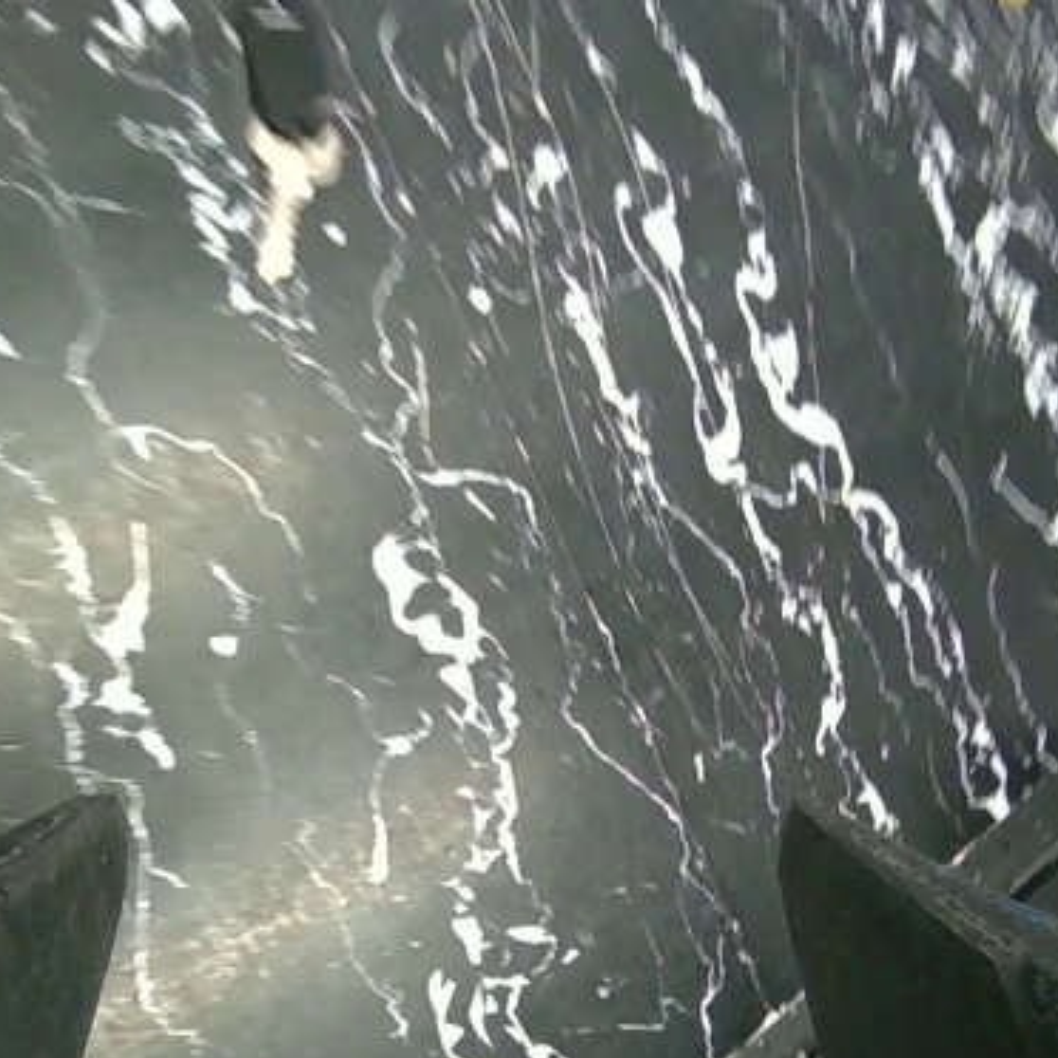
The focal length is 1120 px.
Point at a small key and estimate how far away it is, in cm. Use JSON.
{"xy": [294, 135], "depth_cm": 32.1}
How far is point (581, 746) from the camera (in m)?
0.35
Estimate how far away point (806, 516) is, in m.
0.40
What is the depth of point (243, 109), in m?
0.32
